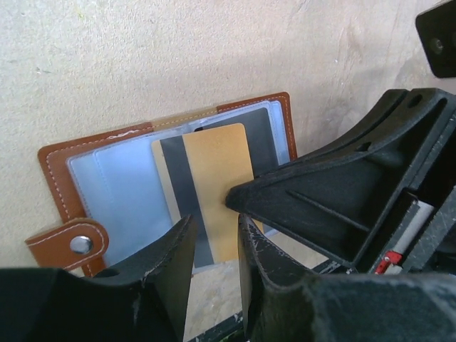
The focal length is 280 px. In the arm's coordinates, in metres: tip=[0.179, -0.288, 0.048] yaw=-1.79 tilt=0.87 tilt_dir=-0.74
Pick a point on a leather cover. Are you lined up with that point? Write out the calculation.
Leather cover: at (53, 156)
Where the gripper would land if lowered vertically: (196, 210)
Gap right in the image ≈ -0.073 m
Gap up in the image ≈ 0.034 m
Image right, in the arm's axes = (cos(yaw), sin(yaw)) = (cos(-1.79), sin(-1.79)) = (-0.217, -0.976)
Image up, in the arm's axes = (-sin(yaw), cos(yaw)) = (0.976, -0.217)
Move = gap right * image right + gap up * image up = -0.073 * (-0.217, -0.976) + 0.034 * (0.976, -0.217) = (0.049, 0.064) m
Target = tip + move = (0.179, -0.288) + (0.049, 0.064) = (0.228, -0.224) m
Distance to move = sqrt(0.049^2 + 0.064^2) = 0.081 m
Lined up (within 0.02 m)? 0.081 >= 0.02, so no
